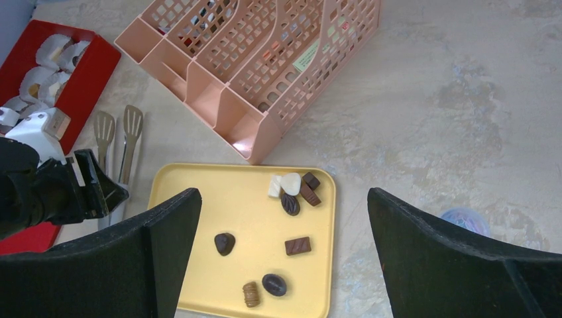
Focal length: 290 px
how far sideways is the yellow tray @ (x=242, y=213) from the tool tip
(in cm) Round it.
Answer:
Left: 7 cm.
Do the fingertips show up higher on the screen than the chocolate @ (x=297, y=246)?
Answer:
Yes.
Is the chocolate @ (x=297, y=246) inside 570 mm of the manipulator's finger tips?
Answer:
Yes.
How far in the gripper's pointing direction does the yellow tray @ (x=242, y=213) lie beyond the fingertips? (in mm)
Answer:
137 mm.
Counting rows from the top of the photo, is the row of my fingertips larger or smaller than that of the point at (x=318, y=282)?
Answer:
Smaller.
